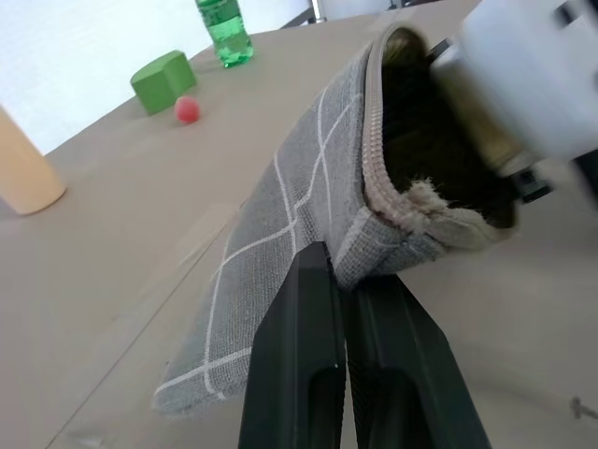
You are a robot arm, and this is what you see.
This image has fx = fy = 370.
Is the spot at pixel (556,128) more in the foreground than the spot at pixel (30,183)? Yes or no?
Yes.
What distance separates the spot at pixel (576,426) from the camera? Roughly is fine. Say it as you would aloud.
Twelve centimetres.
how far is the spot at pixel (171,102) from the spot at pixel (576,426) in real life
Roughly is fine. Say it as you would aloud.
Fifty-seven centimetres.
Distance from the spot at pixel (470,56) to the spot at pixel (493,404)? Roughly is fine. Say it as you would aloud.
Twelve centimetres.
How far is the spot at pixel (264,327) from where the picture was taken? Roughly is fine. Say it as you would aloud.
Seven centimetres.
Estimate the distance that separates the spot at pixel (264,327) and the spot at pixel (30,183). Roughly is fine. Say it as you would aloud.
Forty-three centimetres.
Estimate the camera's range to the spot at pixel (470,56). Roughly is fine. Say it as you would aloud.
Ten centimetres.
